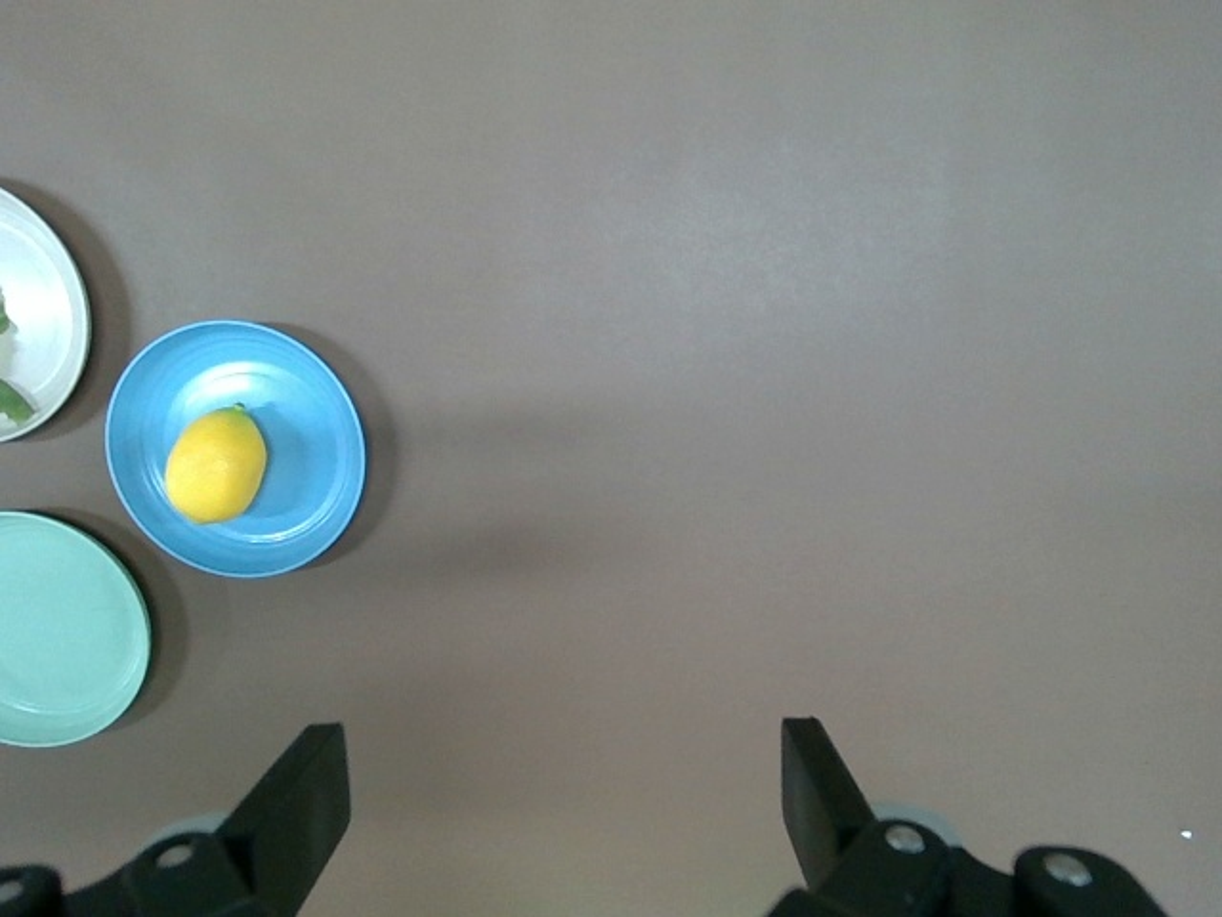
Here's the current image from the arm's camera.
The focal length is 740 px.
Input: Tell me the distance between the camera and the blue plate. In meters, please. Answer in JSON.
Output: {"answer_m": 0.565}
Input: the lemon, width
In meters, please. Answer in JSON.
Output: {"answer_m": 0.078}
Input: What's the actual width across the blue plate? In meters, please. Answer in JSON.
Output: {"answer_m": 0.198}
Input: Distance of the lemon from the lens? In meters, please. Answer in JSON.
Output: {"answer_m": 0.510}
